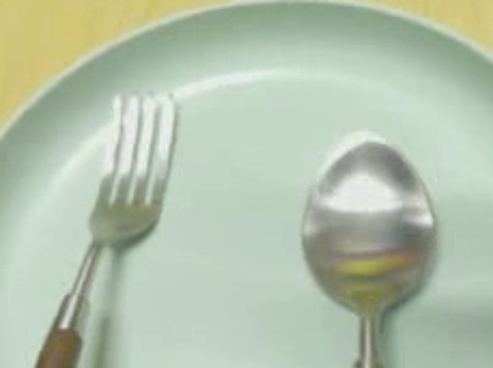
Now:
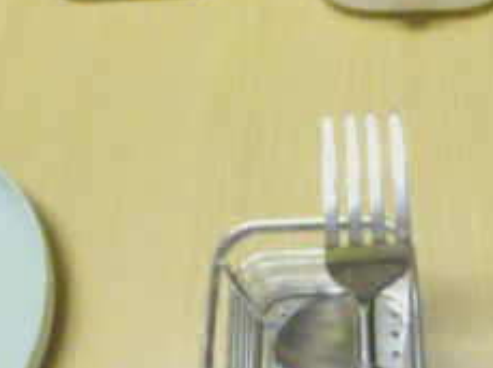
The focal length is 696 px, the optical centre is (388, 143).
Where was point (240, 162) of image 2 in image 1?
out of view
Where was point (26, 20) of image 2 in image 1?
out of view
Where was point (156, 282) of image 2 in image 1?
out of view
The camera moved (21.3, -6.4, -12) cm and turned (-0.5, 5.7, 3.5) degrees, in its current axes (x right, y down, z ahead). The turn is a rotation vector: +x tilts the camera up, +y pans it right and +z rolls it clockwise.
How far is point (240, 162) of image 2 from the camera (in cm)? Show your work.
Match in image 1: out of view, so can't triangulate
Depth ≈ 38.8 cm
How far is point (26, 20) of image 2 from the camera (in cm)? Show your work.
Match in image 1: out of view, so can't triangulate
Depth ≈ 46.3 cm
